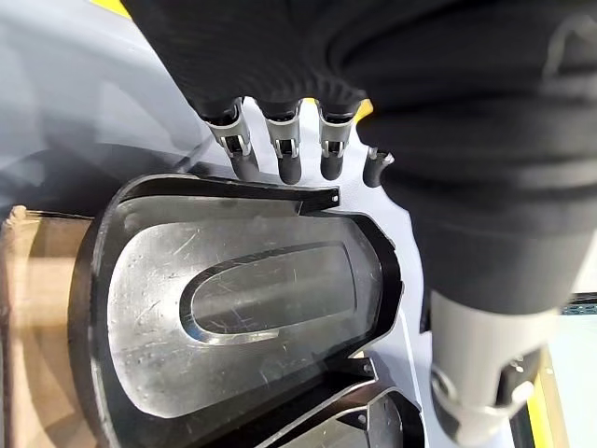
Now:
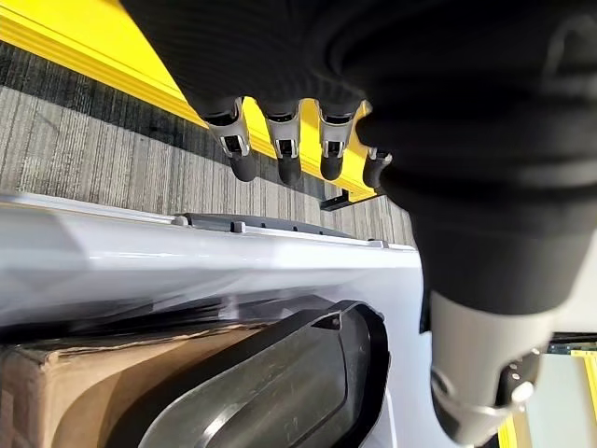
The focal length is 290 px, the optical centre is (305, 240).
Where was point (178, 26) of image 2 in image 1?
on the gripper
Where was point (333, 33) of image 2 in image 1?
on the gripper
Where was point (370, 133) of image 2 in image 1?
on the gripper
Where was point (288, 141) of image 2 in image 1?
on the gripper
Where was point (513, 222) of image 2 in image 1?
on the gripper
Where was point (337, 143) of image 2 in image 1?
on the gripper
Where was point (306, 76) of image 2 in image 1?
on the gripper
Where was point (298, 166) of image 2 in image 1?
on the gripper
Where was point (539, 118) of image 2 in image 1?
on the gripper
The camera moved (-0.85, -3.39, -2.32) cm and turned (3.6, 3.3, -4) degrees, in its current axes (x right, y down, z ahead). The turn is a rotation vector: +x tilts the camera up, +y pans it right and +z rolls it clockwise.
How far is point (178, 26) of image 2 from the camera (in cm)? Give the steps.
In image 1: it moves with the camera, so can't triangulate
Depth: about 6.2 cm
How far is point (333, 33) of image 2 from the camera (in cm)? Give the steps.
In image 1: it moves with the camera, so can't triangulate
Depth: about 5.2 cm
